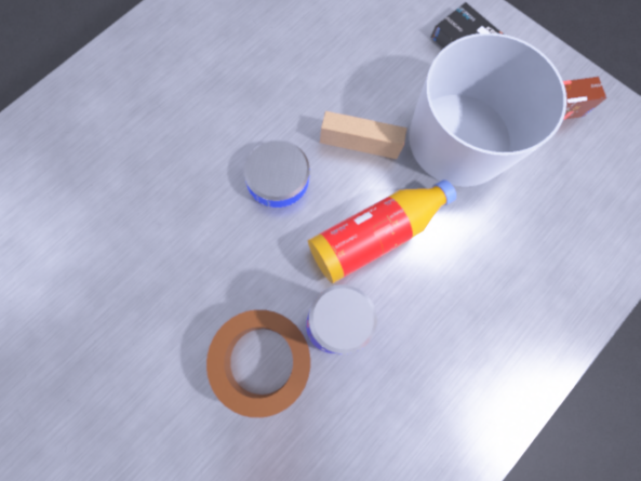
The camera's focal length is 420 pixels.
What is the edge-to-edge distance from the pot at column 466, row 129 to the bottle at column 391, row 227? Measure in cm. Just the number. 1.2
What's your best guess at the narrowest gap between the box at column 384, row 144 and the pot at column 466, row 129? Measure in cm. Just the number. 1.0
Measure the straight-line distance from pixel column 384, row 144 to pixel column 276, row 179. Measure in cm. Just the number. 14.8
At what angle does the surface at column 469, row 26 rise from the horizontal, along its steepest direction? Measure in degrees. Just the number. 0
